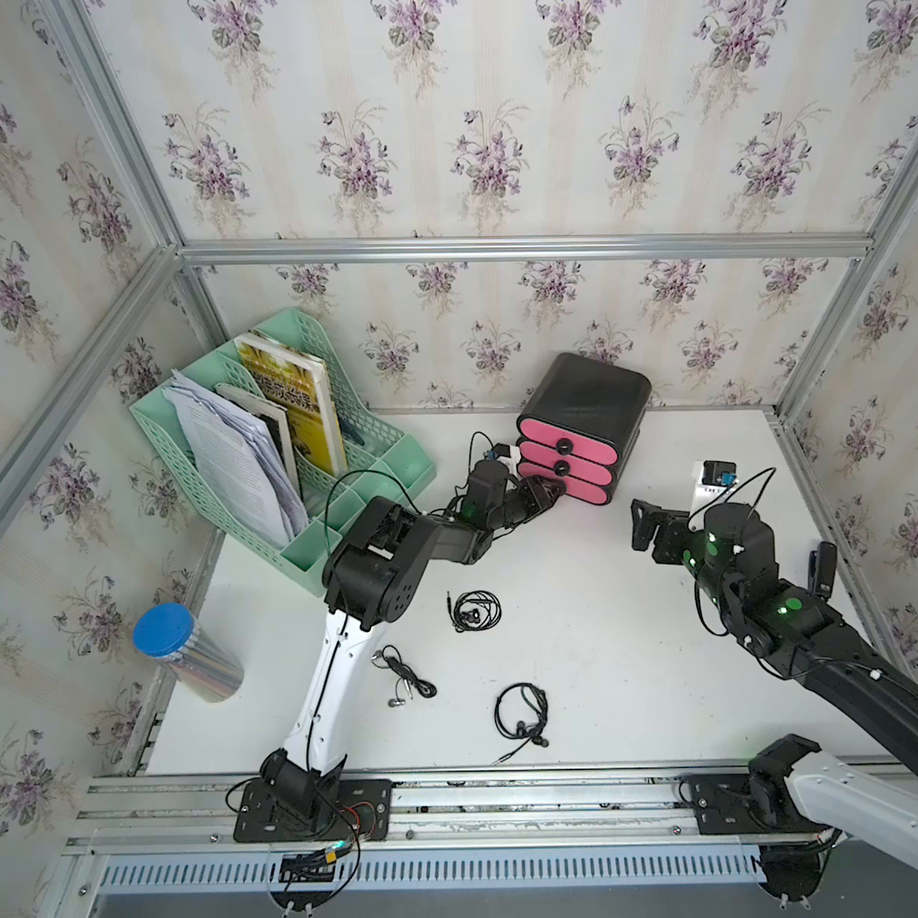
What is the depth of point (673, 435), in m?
1.20
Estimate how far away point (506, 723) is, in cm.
82.2
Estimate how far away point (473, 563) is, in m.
0.87
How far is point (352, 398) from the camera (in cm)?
110.0
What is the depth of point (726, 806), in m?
0.75
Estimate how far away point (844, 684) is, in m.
0.51
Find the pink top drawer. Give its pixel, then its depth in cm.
(604, 450), 94.5 cm
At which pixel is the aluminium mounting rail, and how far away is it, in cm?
(169, 809), 76.1 cm
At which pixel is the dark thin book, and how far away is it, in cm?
(275, 417), 92.9 cm
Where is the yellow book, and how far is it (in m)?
(300, 383), 0.940 m
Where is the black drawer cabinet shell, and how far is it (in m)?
(603, 404), 1.016 m
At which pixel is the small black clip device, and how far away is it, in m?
(827, 552), 0.961 m
